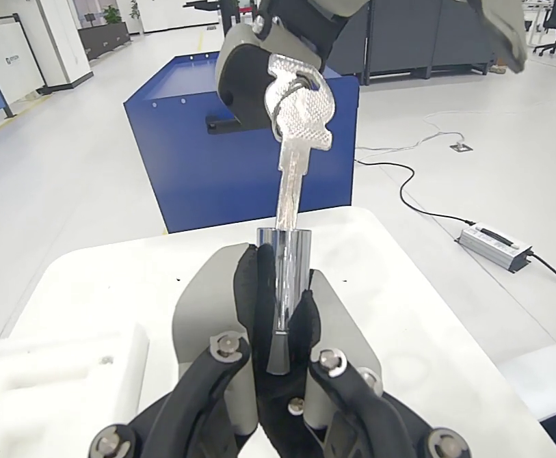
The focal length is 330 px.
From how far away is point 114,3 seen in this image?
250.47 inches

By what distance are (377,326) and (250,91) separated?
31.7 cm

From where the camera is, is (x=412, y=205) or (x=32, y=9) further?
(x=32, y=9)

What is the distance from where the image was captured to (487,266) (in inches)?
53.85

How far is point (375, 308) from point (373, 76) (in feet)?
15.056

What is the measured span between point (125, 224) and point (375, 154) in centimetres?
178.8

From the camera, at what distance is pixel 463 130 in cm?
277.0

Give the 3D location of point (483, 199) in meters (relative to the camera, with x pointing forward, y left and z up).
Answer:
(1.856, -1.164, 0.172)

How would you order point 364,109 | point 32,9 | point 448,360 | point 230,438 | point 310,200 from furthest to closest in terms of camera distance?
point 32,9 > point 364,109 > point 310,200 > point 448,360 > point 230,438

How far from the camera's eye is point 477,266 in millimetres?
1382

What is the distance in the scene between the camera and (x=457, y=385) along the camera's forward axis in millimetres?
320

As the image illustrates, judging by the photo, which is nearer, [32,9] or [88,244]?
[88,244]

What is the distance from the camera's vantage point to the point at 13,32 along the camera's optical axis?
475.7 cm

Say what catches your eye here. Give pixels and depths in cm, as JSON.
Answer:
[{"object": "lock", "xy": [286, 283], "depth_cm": 10.5}, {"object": "key", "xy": [299, 137], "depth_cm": 11.1}]

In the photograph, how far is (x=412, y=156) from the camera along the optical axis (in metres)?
2.426

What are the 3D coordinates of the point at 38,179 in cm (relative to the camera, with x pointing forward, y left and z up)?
(258.4, 187.4, 39.3)

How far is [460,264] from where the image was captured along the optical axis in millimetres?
1401

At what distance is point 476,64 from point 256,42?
5.115 meters
